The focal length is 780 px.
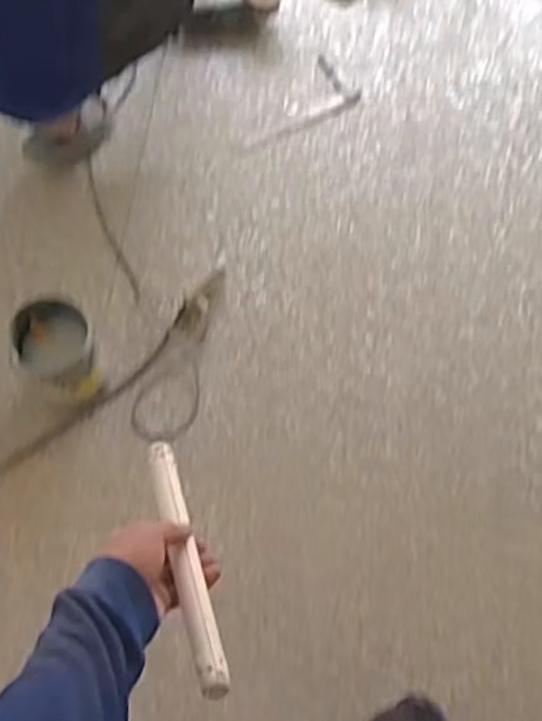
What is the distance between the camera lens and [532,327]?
178.0cm

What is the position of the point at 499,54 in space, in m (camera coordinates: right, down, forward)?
(0.572, -0.757, 2.075)

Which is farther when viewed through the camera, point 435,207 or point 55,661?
point 435,207

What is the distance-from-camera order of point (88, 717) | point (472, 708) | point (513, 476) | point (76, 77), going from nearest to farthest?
point (88, 717) → point (472, 708) → point (513, 476) → point (76, 77)

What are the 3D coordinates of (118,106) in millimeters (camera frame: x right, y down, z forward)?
(-381, -625, 2040)

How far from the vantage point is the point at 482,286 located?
1.827 m

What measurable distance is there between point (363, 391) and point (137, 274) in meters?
0.598

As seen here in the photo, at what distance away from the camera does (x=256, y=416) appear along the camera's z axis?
1.714m

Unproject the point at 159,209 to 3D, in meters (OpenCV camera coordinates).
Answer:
(-0.267, -0.356, 1.936)

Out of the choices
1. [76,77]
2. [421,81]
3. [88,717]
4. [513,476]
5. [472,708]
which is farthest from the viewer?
[421,81]

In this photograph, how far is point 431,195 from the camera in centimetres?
191.5

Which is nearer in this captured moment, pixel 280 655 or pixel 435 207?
pixel 280 655

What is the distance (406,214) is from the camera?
6.227 feet

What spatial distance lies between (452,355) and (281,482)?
47.9cm

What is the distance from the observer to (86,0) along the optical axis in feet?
5.709

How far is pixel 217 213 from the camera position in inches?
75.53

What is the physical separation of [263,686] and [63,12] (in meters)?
1.443

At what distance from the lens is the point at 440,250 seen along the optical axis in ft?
6.107

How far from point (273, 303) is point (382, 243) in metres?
0.297

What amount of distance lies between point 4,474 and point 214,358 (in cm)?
52.2

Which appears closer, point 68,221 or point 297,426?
point 297,426

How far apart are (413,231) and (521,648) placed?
3.144 ft

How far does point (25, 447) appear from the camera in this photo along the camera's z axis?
168.6 cm
